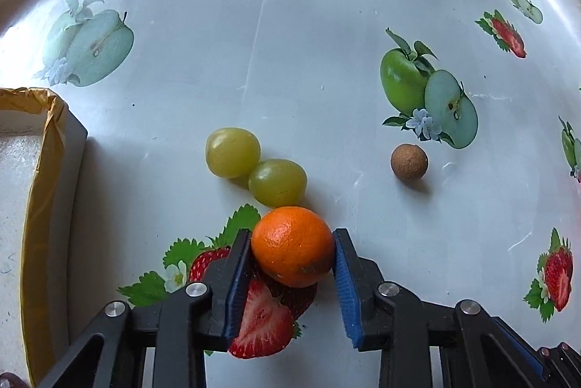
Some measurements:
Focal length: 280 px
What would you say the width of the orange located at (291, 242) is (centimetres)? approx. 3.2 centimetres
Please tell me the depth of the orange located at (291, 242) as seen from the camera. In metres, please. approx. 0.101 metres
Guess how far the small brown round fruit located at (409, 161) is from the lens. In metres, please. approx. 0.139 metres
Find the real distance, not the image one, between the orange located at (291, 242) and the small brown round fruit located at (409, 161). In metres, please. approx. 0.080 metres
